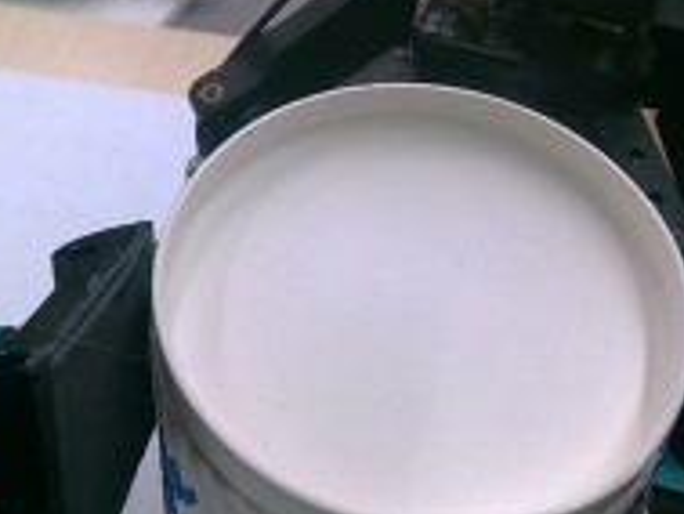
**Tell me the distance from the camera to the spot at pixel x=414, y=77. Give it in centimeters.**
16.7cm

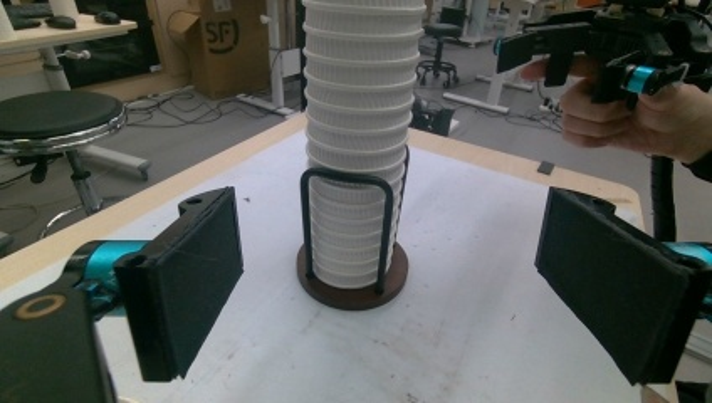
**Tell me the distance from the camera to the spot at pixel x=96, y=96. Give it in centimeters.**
103.7cm

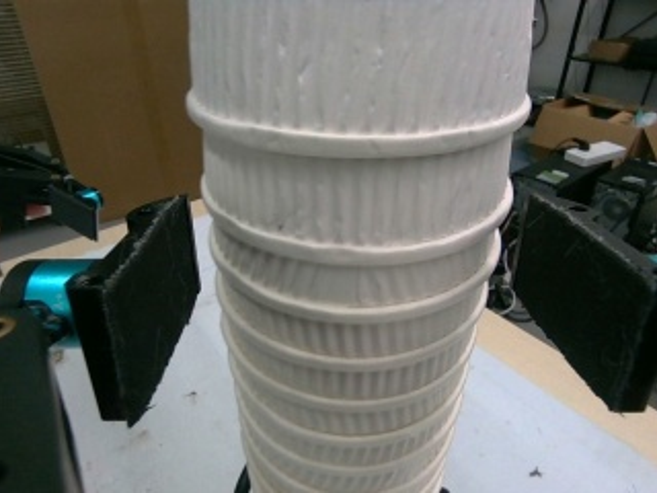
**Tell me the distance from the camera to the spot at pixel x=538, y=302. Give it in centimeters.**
10.4cm

